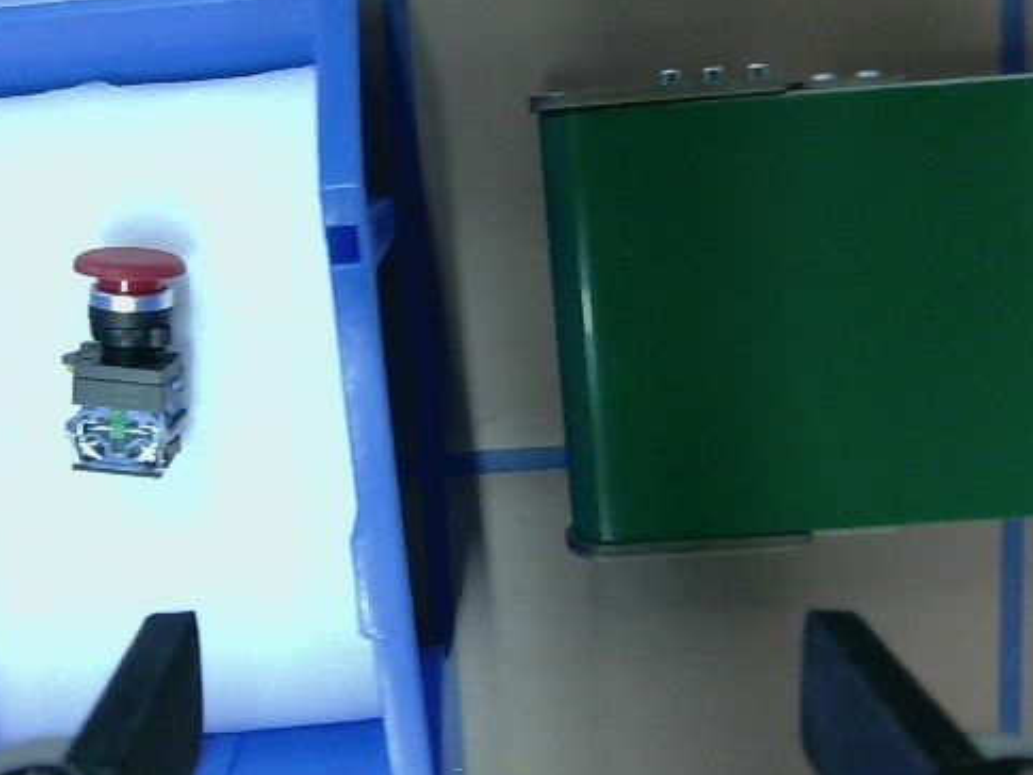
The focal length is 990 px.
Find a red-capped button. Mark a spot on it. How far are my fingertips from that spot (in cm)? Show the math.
Where the fingertips would meet: pixel (510, 630), depth ≈ 16.0 cm
Red-capped button: pixel (126, 271), depth ≈ 34.7 cm
Forward = object depth − fingertip depth = 34.7 − 16.0 = 18.7 cm
Right of the fingertips ≈ -12.0 cm
Down from the fingertips ≈ -5.9 cm
Straight-line distance = √(forward² + right² + down²) = √(18.7² + (-12.0)² + (-5.9)²) = 23.0 cm
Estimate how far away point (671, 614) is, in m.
0.419
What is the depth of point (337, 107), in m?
0.280
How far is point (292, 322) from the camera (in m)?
0.371
